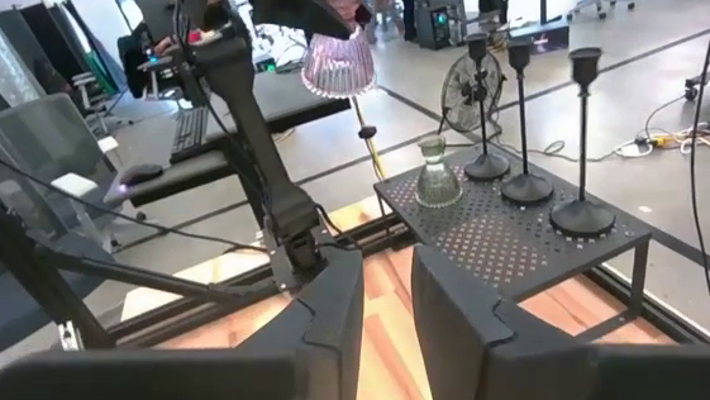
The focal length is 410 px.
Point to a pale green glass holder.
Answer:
(432,174)

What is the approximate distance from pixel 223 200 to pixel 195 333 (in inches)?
93.43

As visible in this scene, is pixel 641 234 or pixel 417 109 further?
pixel 417 109

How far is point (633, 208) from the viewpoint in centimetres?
191.7

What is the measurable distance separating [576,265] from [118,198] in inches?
43.74

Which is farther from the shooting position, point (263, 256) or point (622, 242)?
point (263, 256)

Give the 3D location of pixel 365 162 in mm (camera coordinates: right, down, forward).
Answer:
(71, -267, 2941)

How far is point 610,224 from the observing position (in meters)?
0.47

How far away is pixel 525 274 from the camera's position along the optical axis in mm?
450

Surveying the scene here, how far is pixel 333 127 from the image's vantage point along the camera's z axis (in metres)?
3.64

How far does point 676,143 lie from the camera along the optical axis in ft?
7.40

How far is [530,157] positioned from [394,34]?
403.2 centimetres

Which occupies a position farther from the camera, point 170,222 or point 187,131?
point 170,222

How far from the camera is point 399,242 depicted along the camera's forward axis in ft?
2.48

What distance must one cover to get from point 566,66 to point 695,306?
2.76m

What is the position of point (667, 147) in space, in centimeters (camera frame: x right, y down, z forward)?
(171.8, -28.9, 224.8)

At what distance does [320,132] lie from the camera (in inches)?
142.95

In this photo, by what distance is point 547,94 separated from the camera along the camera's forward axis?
321.4 centimetres
